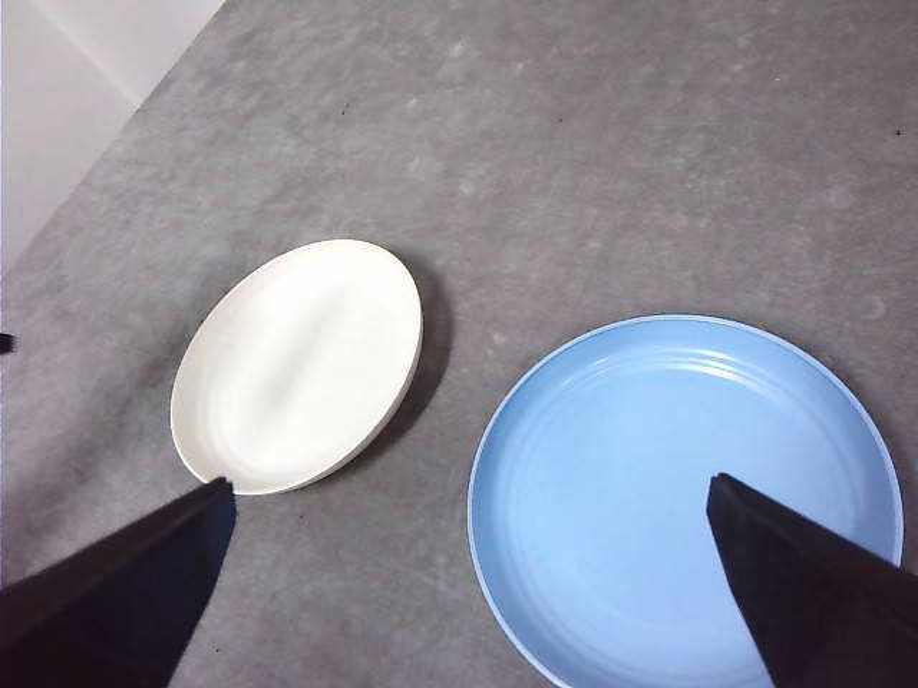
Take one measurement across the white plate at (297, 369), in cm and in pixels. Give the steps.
True size ~ 19.6 cm
Edges: (193, 472), (402, 264)
Size in the image = sqrt((402 - 193)**2 + (472 - 264)**2) = 295 px
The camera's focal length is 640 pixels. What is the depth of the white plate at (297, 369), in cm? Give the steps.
Distance = focal length * true size / size in the image = 640 * 19.6 / 295 = 42.5 cm
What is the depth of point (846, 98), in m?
0.42
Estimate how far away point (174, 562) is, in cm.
10.2
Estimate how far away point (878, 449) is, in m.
0.29
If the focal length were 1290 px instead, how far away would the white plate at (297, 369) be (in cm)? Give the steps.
Distance = focal length * true size / size in the image = 1290 * 19.6 / 295 = 85.7 cm
